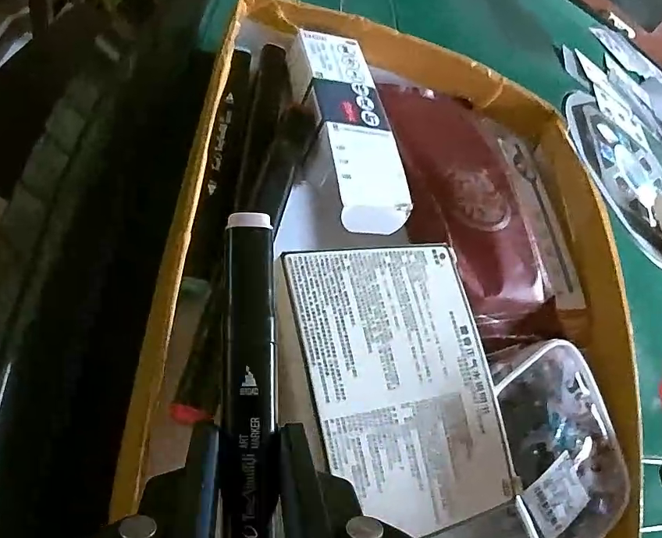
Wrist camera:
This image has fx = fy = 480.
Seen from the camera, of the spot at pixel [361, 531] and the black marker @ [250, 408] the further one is the black marker @ [250, 408].
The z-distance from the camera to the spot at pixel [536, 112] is 28.7 cm.
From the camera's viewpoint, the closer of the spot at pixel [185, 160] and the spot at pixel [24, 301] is the spot at pixel [24, 301].
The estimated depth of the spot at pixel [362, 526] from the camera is 7.7 cm.
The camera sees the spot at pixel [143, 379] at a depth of 13.0 cm.
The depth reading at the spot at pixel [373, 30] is 24.8 cm.
